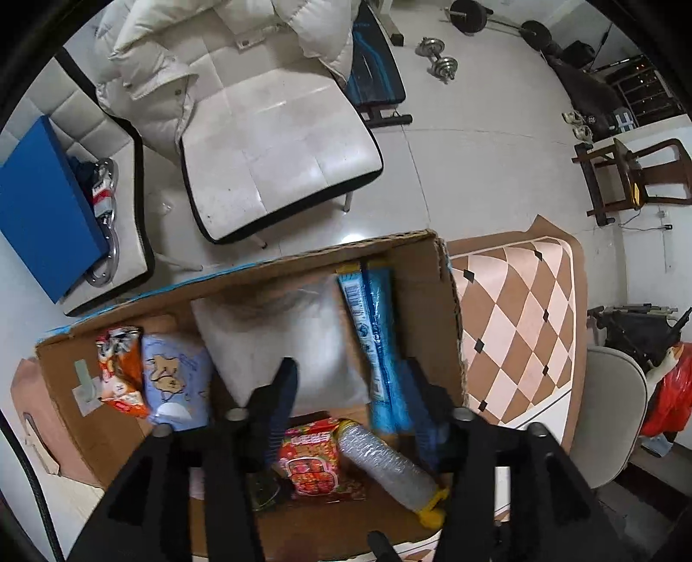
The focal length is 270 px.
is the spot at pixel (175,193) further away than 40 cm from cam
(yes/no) Yes.
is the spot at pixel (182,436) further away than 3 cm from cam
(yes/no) Yes.
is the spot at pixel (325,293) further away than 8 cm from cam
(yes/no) Yes.
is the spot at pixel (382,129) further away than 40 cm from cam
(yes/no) Yes.
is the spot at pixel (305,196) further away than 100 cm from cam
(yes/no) No.
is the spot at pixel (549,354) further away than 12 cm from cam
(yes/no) Yes.
